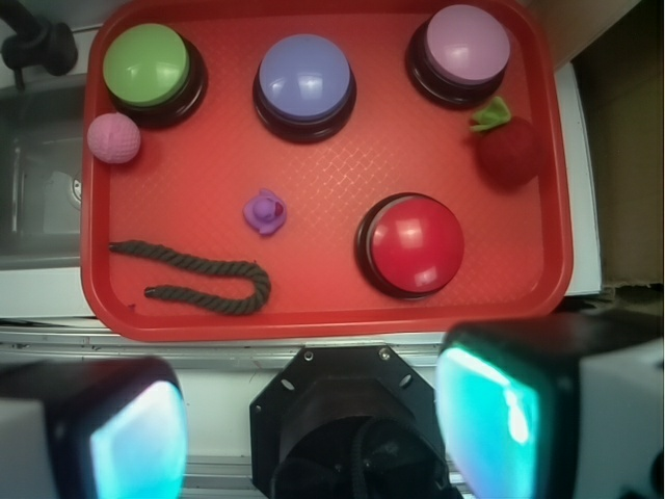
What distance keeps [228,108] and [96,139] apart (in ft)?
0.35

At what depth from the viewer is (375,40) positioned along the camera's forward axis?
0.955ft

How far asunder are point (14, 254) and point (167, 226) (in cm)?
14.2

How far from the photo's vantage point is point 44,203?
0.28 m

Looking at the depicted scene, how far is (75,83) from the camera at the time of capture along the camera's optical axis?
0.28m

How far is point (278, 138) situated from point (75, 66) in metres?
0.20

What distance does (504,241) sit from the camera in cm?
28.5

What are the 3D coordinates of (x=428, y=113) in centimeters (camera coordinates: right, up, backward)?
(9.6, 12.0, -28.8)

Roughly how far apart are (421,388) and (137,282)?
242 millimetres

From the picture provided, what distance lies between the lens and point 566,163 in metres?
0.29

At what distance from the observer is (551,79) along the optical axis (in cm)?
28.0

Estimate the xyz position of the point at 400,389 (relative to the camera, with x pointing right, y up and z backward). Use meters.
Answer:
(0.066, -0.104, -0.262)

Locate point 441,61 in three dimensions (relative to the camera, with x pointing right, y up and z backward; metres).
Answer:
(0.099, 0.152, -0.262)

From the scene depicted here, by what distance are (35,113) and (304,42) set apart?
0.811ft

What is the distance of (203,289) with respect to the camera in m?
0.28

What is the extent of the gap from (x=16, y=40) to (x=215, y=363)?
325 millimetres

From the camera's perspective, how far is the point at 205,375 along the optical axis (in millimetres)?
273

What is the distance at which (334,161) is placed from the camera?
28.5 cm
